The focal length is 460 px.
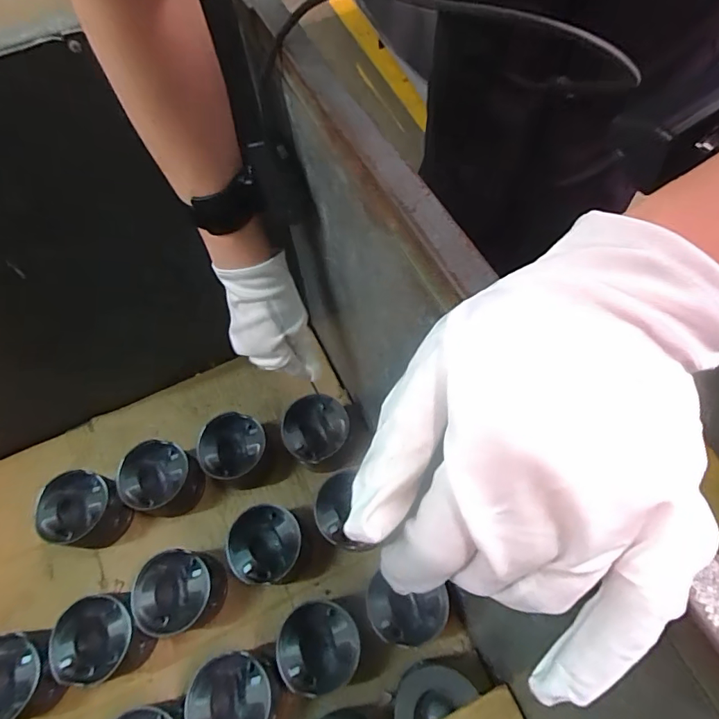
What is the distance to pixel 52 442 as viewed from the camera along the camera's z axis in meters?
0.655

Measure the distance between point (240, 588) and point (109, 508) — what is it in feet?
0.624

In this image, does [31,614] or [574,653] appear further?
[31,614]

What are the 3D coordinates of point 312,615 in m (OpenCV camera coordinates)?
(-0.052, 0.287, 0.515)

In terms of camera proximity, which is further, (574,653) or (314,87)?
(314,87)

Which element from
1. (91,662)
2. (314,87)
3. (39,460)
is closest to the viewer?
(314,87)

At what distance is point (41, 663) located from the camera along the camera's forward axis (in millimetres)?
484

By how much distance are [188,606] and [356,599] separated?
0.199 m

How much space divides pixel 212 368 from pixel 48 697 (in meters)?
0.431

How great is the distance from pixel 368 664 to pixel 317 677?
66 mm

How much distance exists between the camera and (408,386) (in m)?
0.161

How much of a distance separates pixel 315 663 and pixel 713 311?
50.8 cm

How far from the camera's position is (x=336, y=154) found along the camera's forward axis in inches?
10.98

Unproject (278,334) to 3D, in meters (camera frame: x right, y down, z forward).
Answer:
(-0.077, -0.024, 0.440)

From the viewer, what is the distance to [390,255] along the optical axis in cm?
26.5

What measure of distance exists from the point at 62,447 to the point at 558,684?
70.1cm

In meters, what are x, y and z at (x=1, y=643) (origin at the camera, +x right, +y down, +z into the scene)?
(-0.396, 0.314, 0.509)

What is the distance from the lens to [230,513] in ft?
2.017

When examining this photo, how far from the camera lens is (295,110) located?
1.070ft

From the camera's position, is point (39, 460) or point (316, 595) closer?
point (316, 595)

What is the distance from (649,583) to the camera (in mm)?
133

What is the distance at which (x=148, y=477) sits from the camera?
0.588 meters

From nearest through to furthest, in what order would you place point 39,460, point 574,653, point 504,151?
point 574,653
point 504,151
point 39,460
